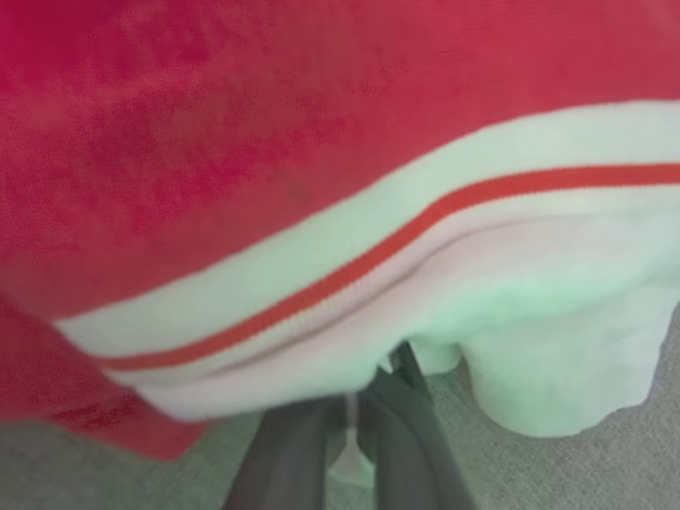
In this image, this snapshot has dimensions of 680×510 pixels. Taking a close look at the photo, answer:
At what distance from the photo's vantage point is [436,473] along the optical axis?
6.5cm

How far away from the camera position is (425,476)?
64 millimetres

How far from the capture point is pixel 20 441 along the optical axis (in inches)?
3.91

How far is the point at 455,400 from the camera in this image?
134mm

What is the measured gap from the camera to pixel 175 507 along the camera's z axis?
11.1 centimetres

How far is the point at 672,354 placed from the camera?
0.174 meters

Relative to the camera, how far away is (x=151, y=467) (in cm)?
10.9

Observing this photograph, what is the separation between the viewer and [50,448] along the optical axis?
0.101 meters

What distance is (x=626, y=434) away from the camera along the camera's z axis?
16.3 cm
